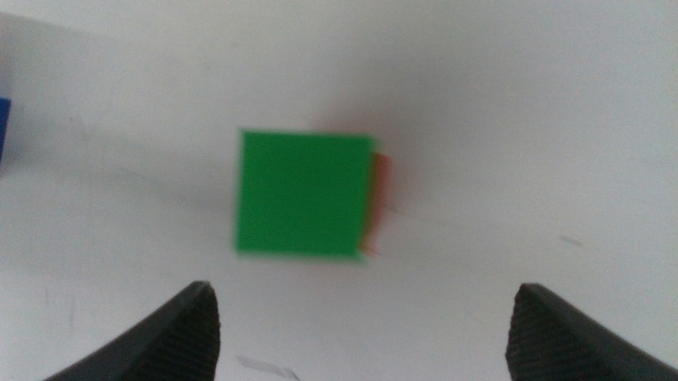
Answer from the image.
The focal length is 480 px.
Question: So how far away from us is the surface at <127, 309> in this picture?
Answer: 287 millimeters.

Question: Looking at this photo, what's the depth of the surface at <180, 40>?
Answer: 271 millimeters.

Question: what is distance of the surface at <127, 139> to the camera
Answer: 279 millimeters.

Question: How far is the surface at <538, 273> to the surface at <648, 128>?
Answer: 97 millimeters.

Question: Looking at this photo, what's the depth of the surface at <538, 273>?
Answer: 267 millimeters.

